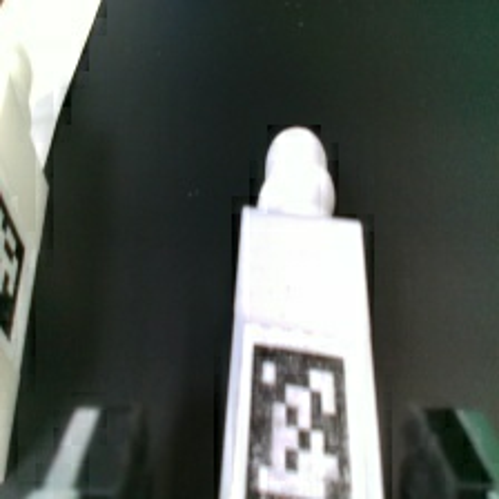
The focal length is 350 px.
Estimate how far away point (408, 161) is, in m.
0.143
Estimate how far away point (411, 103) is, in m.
0.157
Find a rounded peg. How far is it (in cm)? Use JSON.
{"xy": [301, 161], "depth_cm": 10.1}
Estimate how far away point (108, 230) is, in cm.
12.6
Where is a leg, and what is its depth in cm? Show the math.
Position in the image: (301, 335)
Edge pixels: (235, 315), (368, 315)
Size in pixels = 368 − 235 = 133 px
Actual size ≈ 2.9 cm
Depth = focal length × actual size / size in pixels = 350 × 2.9 / 133 = 7.6 cm
